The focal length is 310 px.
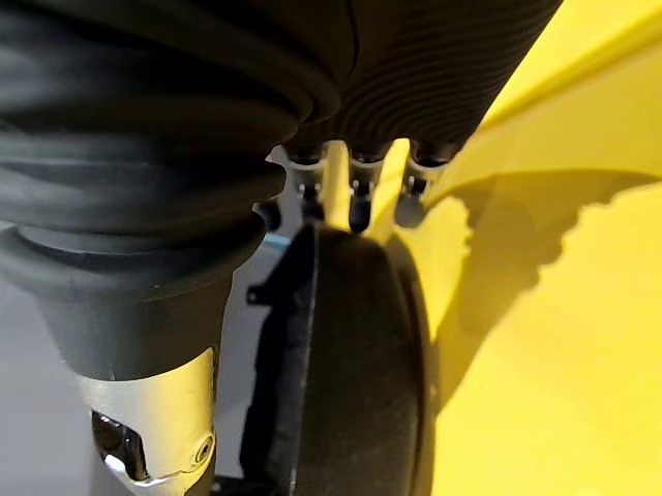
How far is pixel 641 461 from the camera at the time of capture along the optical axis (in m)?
0.094

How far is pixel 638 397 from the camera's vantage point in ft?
0.325

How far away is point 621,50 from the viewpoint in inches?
5.01

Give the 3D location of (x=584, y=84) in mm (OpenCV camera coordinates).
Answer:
(118, -80, 139)

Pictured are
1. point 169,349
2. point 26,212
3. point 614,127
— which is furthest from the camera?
point 614,127

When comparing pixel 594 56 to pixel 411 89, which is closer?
pixel 411 89

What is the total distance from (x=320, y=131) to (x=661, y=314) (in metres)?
0.125

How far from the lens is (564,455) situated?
0.366 ft

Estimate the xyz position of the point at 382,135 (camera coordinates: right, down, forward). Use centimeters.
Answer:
(1.8, -3.9, 9.6)

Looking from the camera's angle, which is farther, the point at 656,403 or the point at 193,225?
the point at 656,403

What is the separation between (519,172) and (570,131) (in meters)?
0.025

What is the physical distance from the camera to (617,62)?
0.420 ft

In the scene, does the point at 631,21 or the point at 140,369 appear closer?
the point at 140,369

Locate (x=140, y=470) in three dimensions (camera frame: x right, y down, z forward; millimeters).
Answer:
(-51, 58, 86)

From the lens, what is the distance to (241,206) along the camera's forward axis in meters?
0.064

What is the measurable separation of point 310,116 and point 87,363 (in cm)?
7.7

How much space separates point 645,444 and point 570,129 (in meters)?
0.126

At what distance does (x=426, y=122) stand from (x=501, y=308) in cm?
10.0

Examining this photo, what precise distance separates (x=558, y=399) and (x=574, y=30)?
0.169 meters

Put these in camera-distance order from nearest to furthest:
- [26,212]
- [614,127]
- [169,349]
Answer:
[26,212]
[169,349]
[614,127]

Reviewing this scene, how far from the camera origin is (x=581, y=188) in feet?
0.426

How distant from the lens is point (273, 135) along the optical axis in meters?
0.063

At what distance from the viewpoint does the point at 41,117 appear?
43mm
